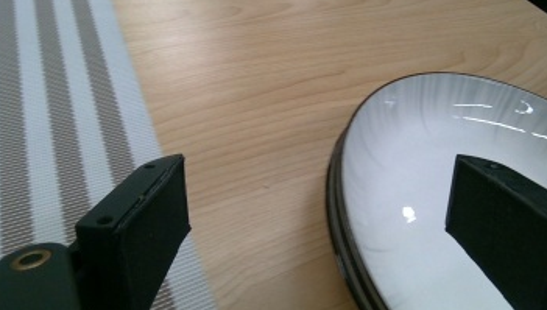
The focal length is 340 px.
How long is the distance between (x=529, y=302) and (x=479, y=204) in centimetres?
2.3

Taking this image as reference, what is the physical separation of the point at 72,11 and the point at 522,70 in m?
0.38

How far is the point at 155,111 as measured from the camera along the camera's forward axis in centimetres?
20.0

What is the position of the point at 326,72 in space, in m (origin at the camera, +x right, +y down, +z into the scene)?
(0.040, -0.062, 0.251)

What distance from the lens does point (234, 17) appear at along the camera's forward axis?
0.900 ft

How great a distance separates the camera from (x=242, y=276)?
0.15 meters

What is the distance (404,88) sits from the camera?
0.583ft

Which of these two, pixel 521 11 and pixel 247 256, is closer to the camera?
pixel 247 256

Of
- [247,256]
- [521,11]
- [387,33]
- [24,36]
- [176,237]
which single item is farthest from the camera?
[521,11]

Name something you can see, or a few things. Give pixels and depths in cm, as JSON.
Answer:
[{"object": "plate", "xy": [409, 242], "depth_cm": 15.9}]

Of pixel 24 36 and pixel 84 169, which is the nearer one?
pixel 84 169

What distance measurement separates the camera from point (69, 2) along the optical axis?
0.816 feet

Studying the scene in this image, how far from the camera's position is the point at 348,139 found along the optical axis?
0.498 feet

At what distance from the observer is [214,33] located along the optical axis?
257 millimetres

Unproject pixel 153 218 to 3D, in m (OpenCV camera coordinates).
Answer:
(-0.027, 0.014, 0.076)

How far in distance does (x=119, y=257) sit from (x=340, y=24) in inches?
11.20

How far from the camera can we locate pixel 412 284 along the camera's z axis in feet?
0.49

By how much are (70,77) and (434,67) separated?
27.0 cm
